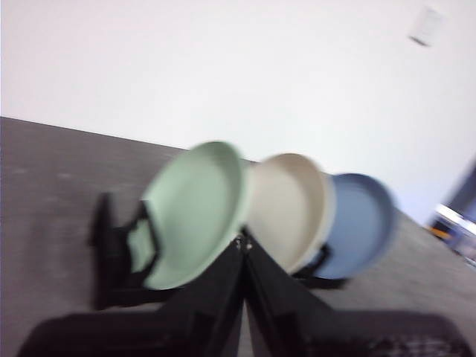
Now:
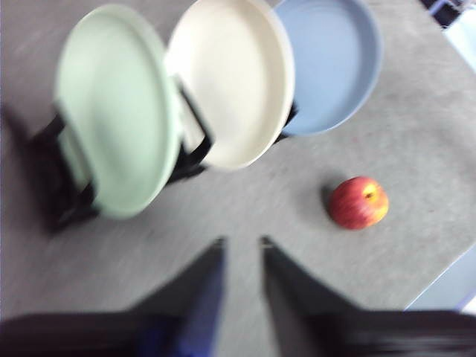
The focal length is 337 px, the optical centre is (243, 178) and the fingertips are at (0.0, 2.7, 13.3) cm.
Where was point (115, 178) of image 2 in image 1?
[171, 264]
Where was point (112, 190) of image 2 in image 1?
[165, 275]
